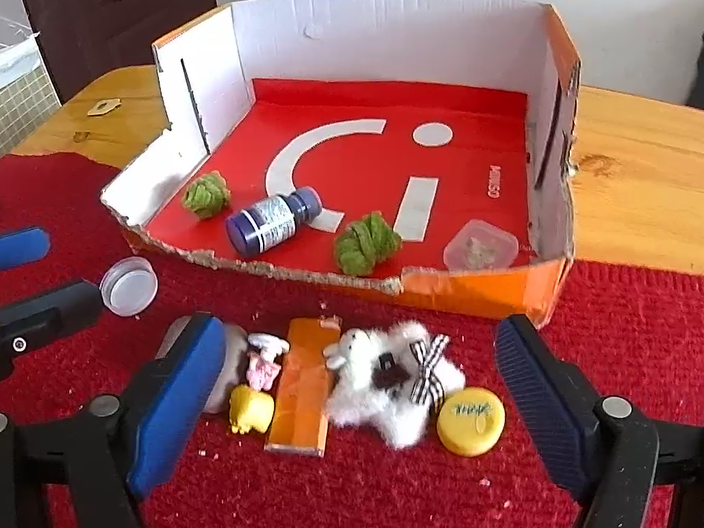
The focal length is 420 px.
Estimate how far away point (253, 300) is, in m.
0.23
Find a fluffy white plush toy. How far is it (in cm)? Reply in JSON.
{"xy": [389, 381], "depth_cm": 18.4}
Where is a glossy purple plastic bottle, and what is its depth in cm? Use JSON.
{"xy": [274, 223], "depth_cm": 25.6}
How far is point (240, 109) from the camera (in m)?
0.40
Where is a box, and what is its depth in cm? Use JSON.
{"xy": [396, 59], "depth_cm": 36.6}
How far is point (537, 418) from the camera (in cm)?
8.0
